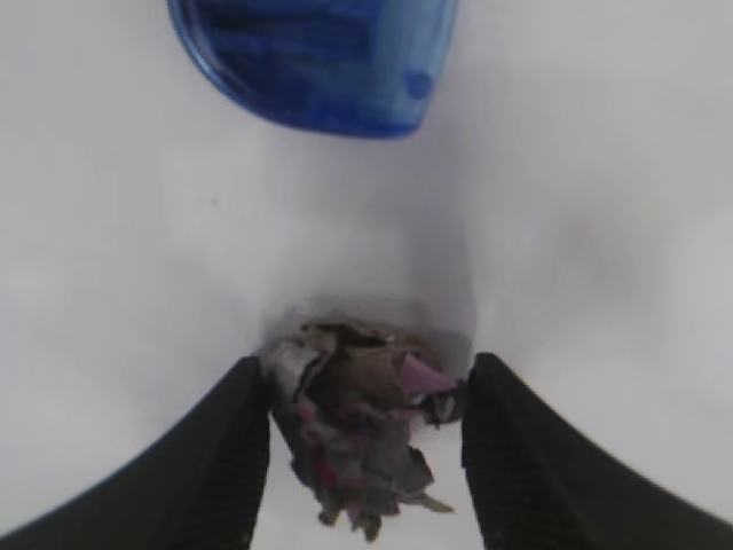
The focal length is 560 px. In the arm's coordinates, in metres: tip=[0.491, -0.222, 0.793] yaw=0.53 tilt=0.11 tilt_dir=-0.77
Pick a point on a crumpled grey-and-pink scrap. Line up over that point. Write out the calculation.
Crumpled grey-and-pink scrap: pixel (365, 442)
Spot straight below the gripper: (363, 370)
Error right in the picture ≈ 0.000 m
Error up in the picture ≈ 0.002 m
Picture right, in the arm's axes = (cos(yaw), sin(yaw)) = (cos(0.53), sin(0.53)) = (0.863, 0.506)
Picture up, in the arm's axes = (-sin(yaw), cos(yaw)) = (-0.506, 0.863)
Move = error right × picture right + error up × picture up = 0.000 × (0.863, 0.506) + 0.002 × (-0.506, 0.863) = (-0.001, 0.002) m
New position = tip + move = (0.491, -0.222) + (-0.001, 0.002) = (0.490, -0.220) m
Length of the move = √((-0.001)² + 0.002²) = 0.002 m
Lined up to begin with (within 0.02 m)? 0.002 < 0.02, so yes
